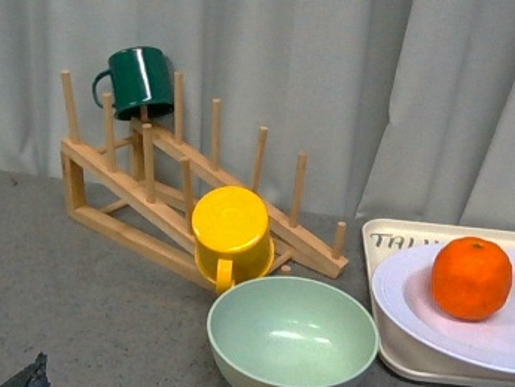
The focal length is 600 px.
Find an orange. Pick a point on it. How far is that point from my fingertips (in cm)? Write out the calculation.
Where the fingertips would meet: at (297, 386), depth ~ 10.2 cm
Orange: at (471, 276), depth ~ 54.9 cm
Forward = object depth - fingertip depth = 54.9 - 10.2 = 44.7 cm
Right of the fingertips ~ 20.6 cm
Down from the fingertips ~ -2.1 cm
Distance = sqrt(forward**2 + right**2 + down**2) = sqrt(44.7**2 + 20.6**2 + (-2.1)**2) = 49.3 cm
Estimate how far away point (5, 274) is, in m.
0.624
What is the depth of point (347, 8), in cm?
62.1
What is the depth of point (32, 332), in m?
0.546
